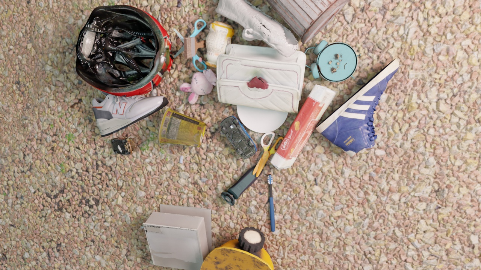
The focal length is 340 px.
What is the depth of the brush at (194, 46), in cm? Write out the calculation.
Edges: (189, 37), (189, 58)
Physical size across the line of sight ≈ 5.1 cm
Size in pixels = 58 − 37 = 21 px
Distance = focal length × physical size / size in pixels = 340 × 5.1 / 21 = 82.6 cm
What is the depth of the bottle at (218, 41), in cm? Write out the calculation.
Edges: (224, 23), (209, 66)
Physical size across the line of sight ≈ 11.2 cm
Size in pixels = √((224 − 209)² + (66 − 23)²) = 46 px
Distance = focal length × physical size / size in pixels = 340 × 11.2 / 46 = 82.8 cm
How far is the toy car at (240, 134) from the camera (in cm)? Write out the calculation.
Edges: (224, 118), (252, 155)
Physical size across the line of sight ≈ 12.2 cm
Size in pixels = √((252 − 224)² + (155 − 118)²) = 46 px
Distance = focal length × physical size / size in pixels = 340 × 12.2 / 46 = 90.2 cm
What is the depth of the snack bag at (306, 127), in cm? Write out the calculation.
Edges: (326, 87), (277, 168)
Physical size across the line of sight ≈ 23.1 cm
Size in pixels = √((326 − 277)² + (168 − 87)²) = 95 px
Distance = focal length × physical size / size in pixels = 340 × 23.1 / 95 = 82.7 cm
